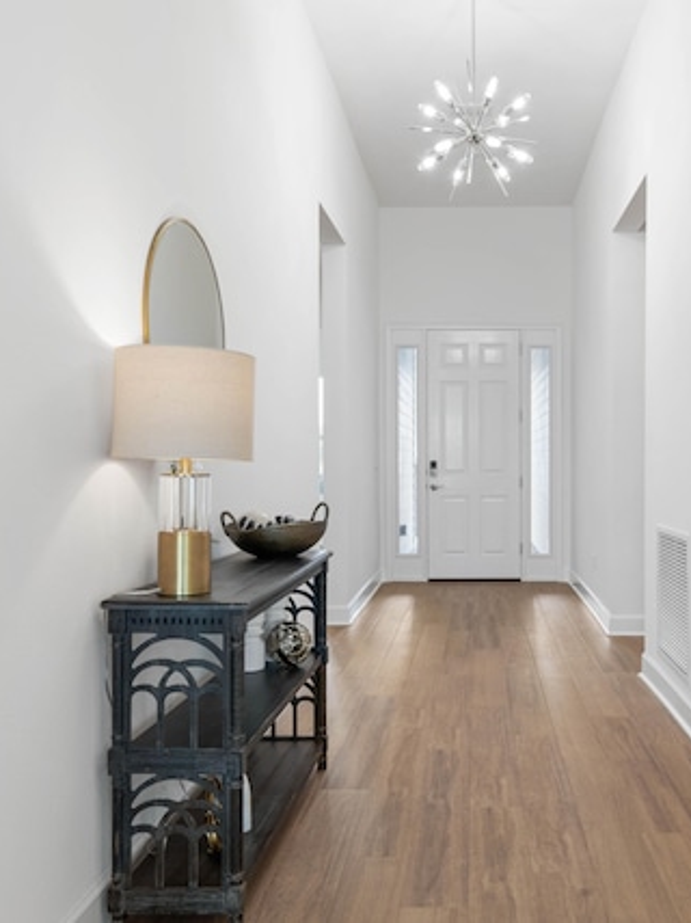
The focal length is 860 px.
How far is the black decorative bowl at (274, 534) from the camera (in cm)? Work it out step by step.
Edge pixels: (222, 528), (329, 517)
True size ~ 33.3 cm
Size in the image = sqrt((329 - 222)**2 + (528 - 517)**2) = 108 px
Distance = focal length * true size / size in the image = 860 * 33.3 / 108 = 265.2 cm
